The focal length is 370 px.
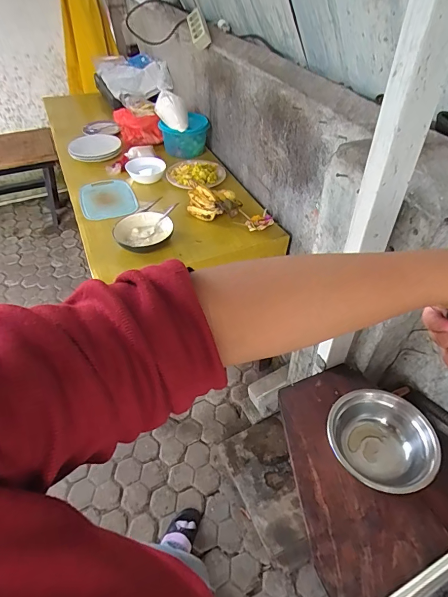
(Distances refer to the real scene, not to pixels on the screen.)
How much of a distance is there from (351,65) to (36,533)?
1022 millimetres

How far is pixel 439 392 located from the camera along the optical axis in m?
0.785

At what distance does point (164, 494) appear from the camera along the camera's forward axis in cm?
131.0

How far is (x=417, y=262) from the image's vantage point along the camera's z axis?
281mm

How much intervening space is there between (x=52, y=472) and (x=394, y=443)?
2.313 feet

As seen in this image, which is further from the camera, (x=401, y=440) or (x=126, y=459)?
(x=126, y=459)

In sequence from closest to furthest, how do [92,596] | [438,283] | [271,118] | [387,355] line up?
[92,596]
[438,283]
[387,355]
[271,118]

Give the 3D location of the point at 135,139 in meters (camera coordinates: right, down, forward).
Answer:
(-0.366, -0.658, 1.513)

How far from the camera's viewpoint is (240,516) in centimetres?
124.7

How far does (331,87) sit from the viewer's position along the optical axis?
0.827 m

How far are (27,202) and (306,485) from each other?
8.137 ft

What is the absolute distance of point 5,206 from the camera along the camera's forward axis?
2.402m

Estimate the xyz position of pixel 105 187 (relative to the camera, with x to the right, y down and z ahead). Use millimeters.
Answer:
(-426, -399, 1311)

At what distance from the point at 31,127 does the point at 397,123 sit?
2.307m

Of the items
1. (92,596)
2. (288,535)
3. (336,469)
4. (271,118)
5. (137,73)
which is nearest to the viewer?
(92,596)

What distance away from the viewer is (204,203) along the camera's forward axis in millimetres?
1158

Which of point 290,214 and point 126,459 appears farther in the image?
point 126,459

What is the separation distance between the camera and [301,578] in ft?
3.744

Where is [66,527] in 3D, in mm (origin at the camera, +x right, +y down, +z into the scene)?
(-86, 125, 199)

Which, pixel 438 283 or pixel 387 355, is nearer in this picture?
pixel 438 283

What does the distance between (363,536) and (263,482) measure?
740 millimetres

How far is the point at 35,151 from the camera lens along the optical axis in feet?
6.661

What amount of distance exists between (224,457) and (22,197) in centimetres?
207.9
